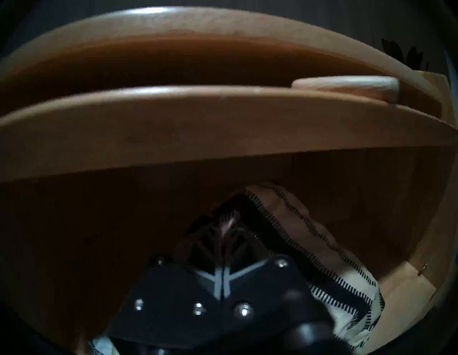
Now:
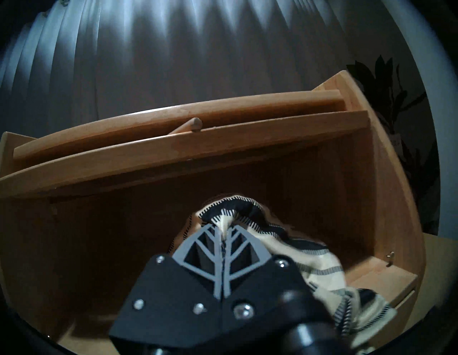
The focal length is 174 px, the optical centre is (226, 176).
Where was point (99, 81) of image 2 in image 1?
out of view
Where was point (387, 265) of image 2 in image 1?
[418, 273]
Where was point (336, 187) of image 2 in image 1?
[397, 185]
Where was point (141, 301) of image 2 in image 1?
on the gripper
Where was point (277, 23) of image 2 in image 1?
out of view
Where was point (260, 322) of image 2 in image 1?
on the gripper
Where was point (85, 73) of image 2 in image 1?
out of view
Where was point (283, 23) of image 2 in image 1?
out of view
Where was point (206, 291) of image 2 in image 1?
on the gripper
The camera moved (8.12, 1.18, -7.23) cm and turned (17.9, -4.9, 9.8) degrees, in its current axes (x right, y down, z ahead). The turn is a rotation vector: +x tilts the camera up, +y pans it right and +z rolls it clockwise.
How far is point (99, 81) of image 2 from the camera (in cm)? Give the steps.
In image 1: out of view, so can't triangulate
Estimated depth ≈ 88.8 cm
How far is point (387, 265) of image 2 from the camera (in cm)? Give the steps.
In image 1: (418, 273)
Lens distortion: too large to triangulate
Estimated depth ≈ 15.3 cm
